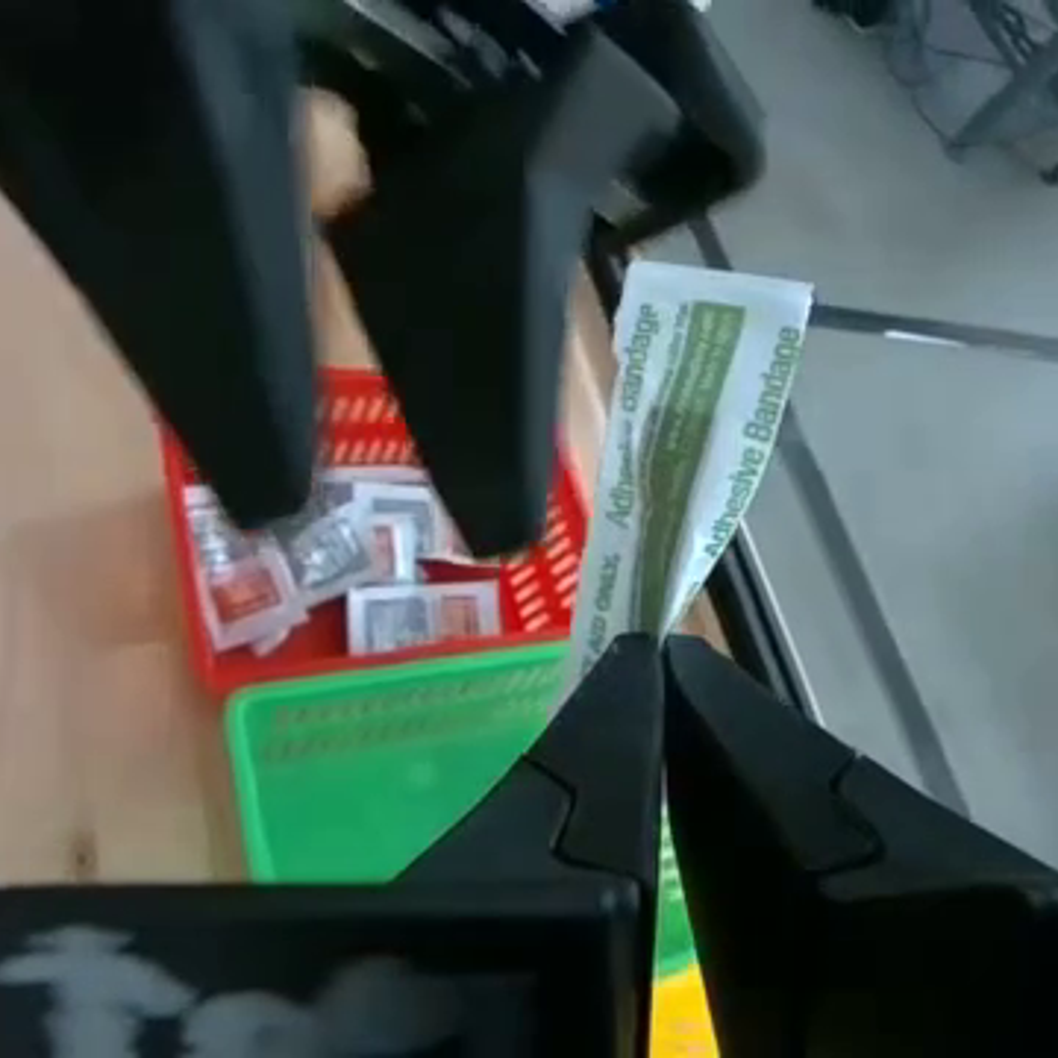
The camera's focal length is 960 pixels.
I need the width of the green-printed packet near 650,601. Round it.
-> 2 cm.
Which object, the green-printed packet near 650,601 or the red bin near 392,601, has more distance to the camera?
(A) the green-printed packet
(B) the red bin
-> (B)
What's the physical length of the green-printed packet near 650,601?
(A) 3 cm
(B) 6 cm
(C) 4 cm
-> (C)
